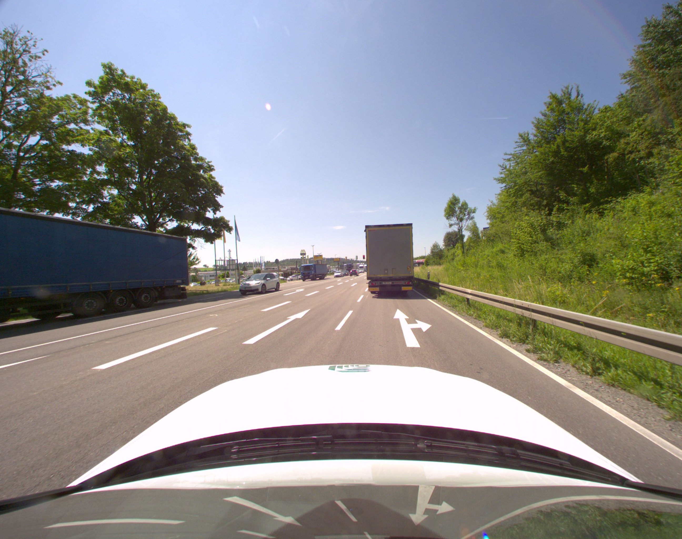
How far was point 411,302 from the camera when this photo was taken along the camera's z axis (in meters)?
12.0

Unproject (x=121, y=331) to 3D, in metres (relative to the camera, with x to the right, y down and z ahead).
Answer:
(-6.45, 1.80, 7.34)

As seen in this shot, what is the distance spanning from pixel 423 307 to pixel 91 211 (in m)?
23.8

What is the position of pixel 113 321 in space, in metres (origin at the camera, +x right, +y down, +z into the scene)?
(-8.52, 1.92, 9.35)

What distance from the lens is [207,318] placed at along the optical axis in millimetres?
8973

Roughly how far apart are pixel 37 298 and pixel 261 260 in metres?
70.6

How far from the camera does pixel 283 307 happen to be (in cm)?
1110

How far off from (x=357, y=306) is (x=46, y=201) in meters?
20.3

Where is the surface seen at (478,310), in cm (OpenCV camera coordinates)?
(418, 133, 805)

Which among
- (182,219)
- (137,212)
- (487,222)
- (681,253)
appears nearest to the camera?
(681,253)

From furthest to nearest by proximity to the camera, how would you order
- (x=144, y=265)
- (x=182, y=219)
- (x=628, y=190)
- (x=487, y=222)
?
(x=487, y=222) > (x=182, y=219) > (x=628, y=190) > (x=144, y=265)

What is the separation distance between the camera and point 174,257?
15569mm

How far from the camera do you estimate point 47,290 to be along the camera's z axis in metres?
9.52

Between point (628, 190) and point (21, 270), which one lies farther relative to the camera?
point (628, 190)

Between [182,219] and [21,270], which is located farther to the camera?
[182,219]

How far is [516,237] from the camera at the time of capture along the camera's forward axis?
1835 centimetres

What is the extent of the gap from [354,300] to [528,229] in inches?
522

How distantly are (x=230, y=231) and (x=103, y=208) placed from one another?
9.71 meters

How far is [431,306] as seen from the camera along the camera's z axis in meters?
10.2

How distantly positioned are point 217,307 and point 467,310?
35.3 ft

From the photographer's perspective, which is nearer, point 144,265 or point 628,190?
point 144,265

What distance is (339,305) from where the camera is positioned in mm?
11347

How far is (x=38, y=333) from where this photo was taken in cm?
758
